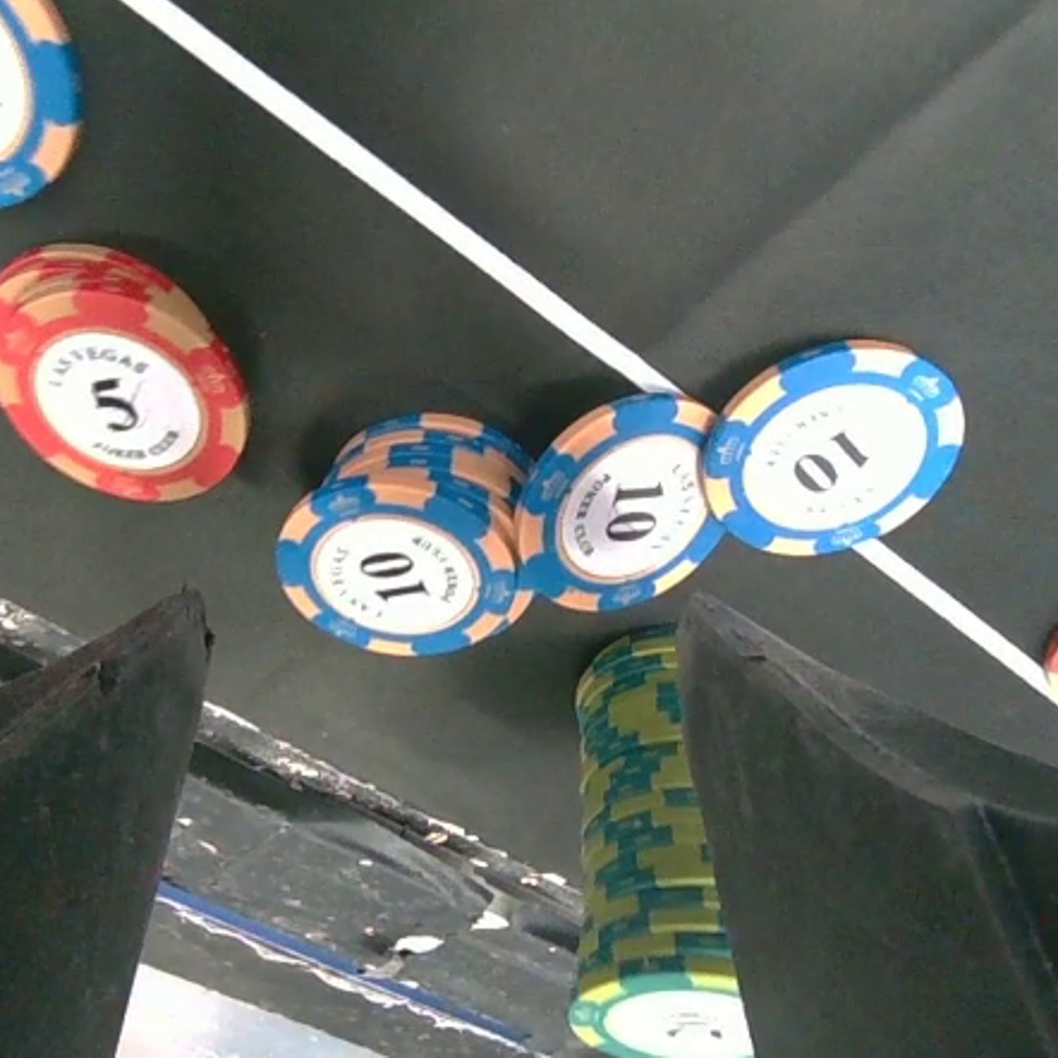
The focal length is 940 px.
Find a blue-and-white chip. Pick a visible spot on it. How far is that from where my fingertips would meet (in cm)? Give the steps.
Where the fingertips would meet: pixel (437, 618), depth ≈ 14.9 cm
Blue-and-white chip: pixel (841, 441), depth ≈ 14.8 cm
Ahead = object depth − fingertip depth = 14.8 − 14.9 = -0.1 cm
Right of the fingertips ≈ 6.4 cm
Down from the fingertips ≈ -2.8 cm
Total distance = √(ahead² + right² + down²) = √((-0.1)² + 6.4² + (-2.8)²) = 7.0 cm
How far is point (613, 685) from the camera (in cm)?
18.1
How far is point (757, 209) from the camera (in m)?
0.13
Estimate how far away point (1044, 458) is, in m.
0.15
